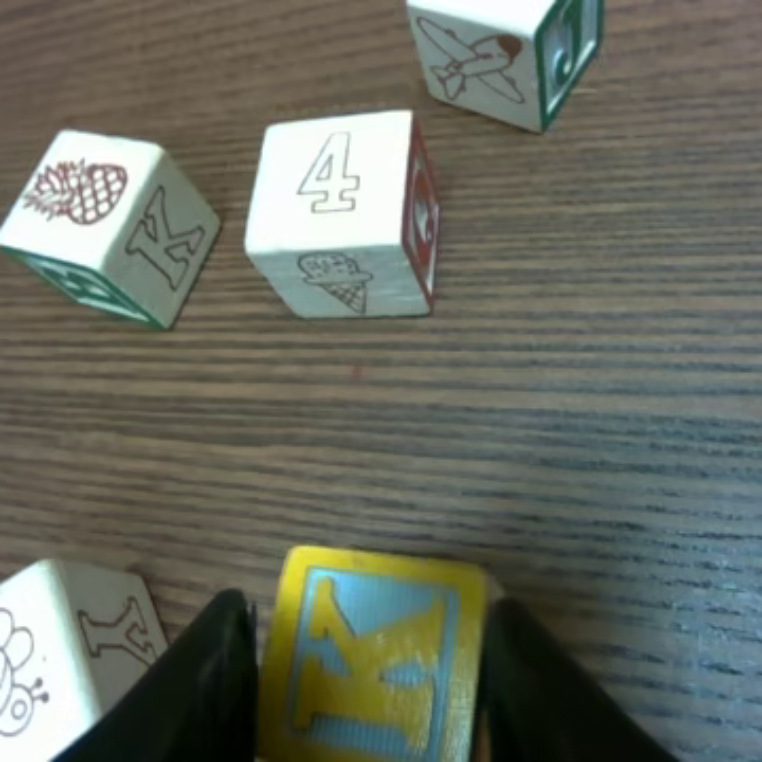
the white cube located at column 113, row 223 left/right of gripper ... left
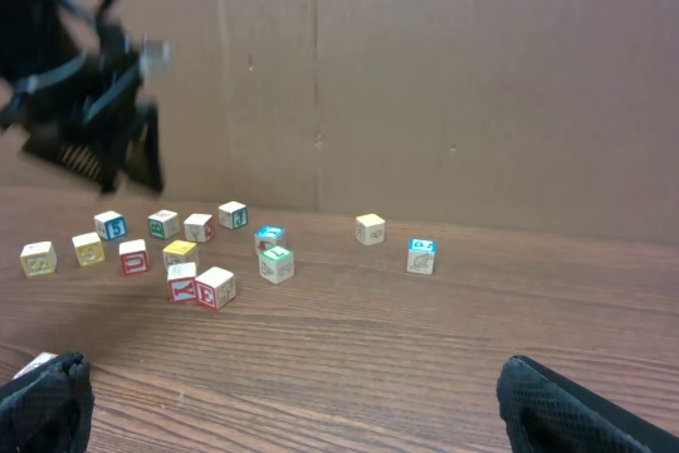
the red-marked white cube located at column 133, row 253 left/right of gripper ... left
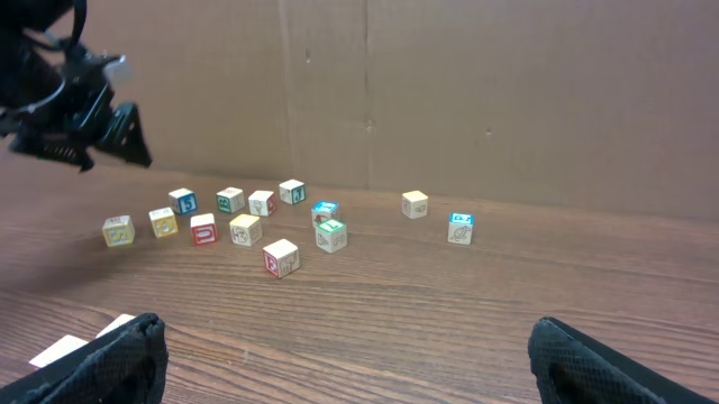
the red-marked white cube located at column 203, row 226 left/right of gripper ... left
